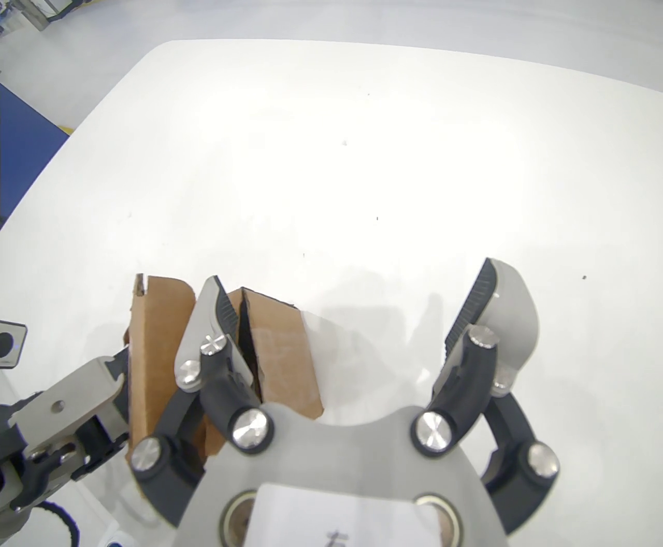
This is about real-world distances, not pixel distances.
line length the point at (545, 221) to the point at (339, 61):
322 mm
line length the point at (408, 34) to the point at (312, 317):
1836 mm
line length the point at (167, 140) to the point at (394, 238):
352 mm
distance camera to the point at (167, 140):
339 mm
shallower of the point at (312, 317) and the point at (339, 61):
The point at (312, 317)
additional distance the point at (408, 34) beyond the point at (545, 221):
1167 mm
